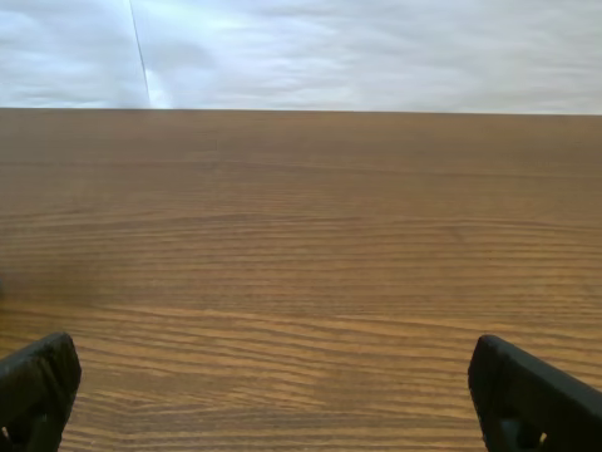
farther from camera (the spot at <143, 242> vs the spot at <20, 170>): the spot at <20, 170>
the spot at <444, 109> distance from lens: 60.0 cm
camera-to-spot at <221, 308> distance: 30.4 cm
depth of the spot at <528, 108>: 59.8 cm
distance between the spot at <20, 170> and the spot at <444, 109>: 55.8 cm
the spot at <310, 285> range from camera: 32.6 cm
